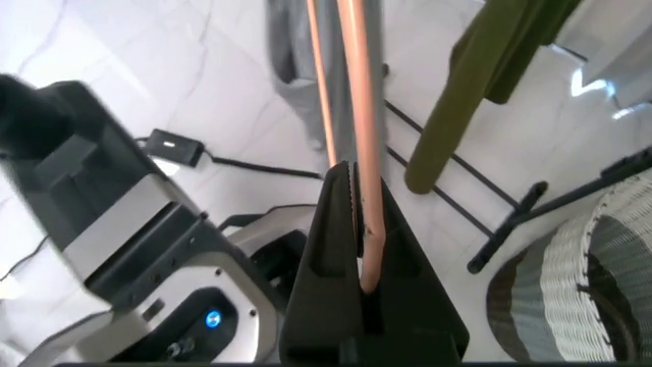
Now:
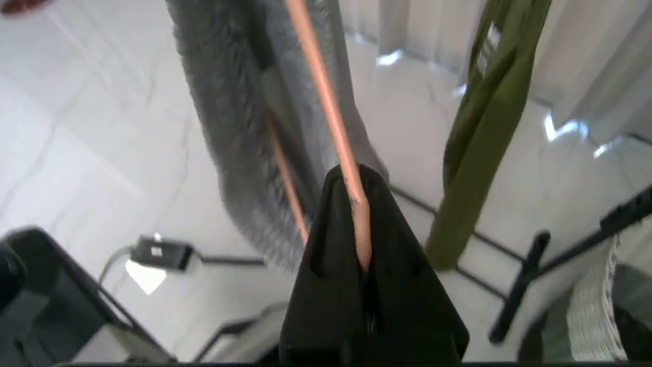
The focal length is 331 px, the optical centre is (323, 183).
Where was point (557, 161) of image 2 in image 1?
[574, 118]
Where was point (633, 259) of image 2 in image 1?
[619, 212]
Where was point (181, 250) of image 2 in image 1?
[193, 148]
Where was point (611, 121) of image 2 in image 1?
[642, 85]
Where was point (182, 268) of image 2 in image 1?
[193, 165]
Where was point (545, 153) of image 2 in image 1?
[565, 108]
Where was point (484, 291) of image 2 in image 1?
[473, 226]
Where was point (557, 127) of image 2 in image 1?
[584, 84]
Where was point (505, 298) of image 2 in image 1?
[491, 235]
